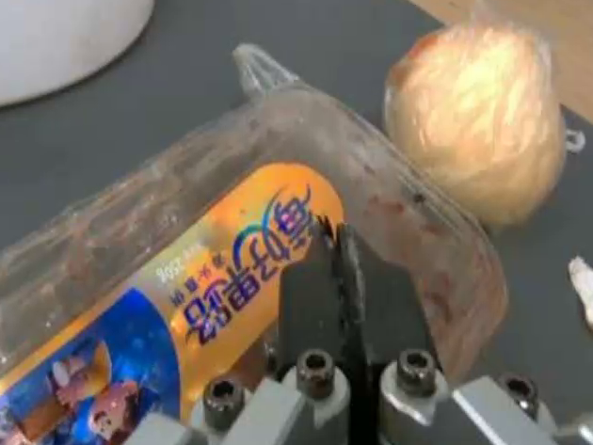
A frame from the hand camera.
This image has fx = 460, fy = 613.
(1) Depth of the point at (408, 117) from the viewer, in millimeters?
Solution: about 207 mm
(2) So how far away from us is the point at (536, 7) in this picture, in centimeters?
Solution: about 35.5 cm
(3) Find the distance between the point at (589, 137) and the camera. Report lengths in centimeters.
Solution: about 25.5 cm
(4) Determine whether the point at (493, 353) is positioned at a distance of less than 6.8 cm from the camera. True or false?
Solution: false
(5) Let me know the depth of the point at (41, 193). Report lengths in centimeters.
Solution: about 19.2 cm
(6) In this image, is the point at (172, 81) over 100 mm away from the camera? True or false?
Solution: true
